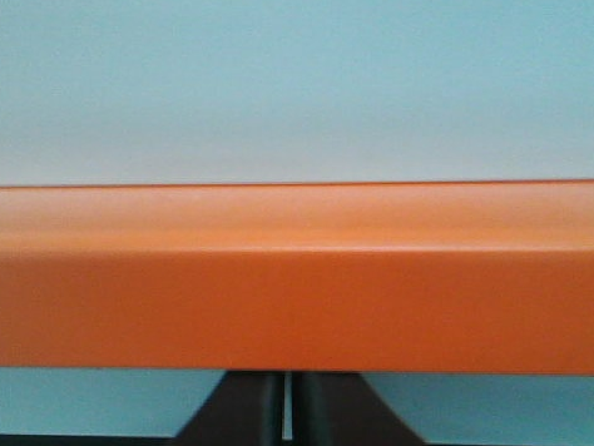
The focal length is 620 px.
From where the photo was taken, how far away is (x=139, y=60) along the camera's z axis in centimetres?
10.3

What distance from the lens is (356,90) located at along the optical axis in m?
0.103

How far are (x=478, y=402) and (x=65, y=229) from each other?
0.107m

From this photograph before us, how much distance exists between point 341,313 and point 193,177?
0.129ft

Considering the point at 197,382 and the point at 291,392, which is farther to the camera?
the point at 197,382

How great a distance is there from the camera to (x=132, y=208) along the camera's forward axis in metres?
0.105

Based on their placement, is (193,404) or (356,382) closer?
(356,382)

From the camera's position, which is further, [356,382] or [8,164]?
[8,164]

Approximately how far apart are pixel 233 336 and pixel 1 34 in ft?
0.208

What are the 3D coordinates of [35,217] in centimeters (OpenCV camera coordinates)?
(-4.4, -0.1, 10.3)

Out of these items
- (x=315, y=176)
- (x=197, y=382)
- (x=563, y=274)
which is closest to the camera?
(x=563, y=274)

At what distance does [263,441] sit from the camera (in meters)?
0.075

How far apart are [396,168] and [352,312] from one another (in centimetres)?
3.0

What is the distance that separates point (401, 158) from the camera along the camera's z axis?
10.8cm

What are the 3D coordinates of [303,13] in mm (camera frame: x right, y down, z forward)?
(1, -33, 97)

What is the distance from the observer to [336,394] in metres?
0.087

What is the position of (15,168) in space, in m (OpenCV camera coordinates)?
(-0.052, -0.010, 0.114)

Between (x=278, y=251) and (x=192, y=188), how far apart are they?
1.14 inches

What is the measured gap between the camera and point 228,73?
0.338 ft

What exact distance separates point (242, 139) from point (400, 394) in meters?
0.082

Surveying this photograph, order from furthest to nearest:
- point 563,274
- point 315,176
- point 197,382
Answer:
point 197,382
point 315,176
point 563,274

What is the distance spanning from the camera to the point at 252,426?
0.079 meters

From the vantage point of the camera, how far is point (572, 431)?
157 millimetres
